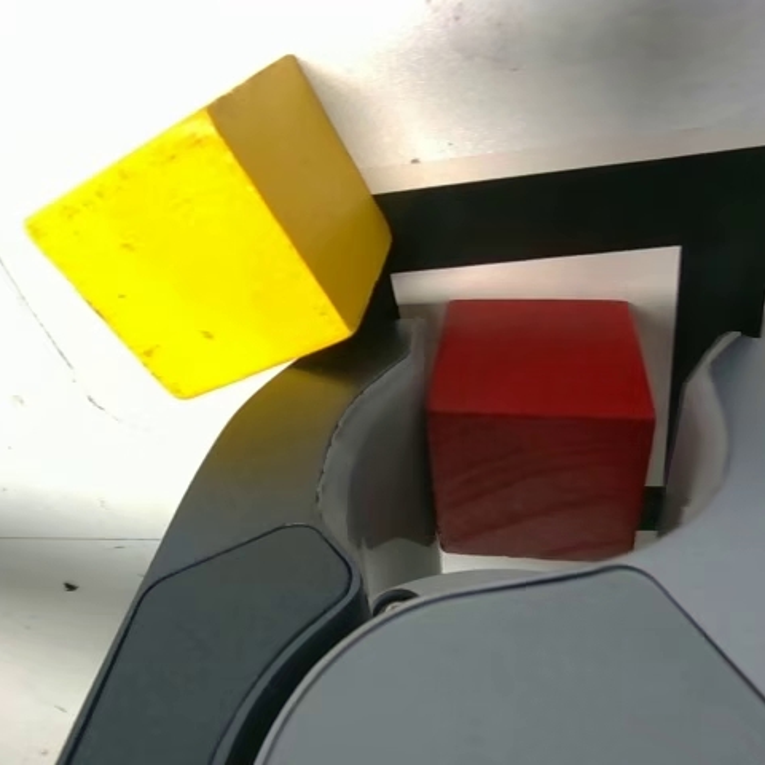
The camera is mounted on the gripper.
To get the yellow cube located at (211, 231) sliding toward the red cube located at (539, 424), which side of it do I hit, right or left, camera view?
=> left
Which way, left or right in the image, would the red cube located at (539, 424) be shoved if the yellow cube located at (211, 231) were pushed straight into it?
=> right
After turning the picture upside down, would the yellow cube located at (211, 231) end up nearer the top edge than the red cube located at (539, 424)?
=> no
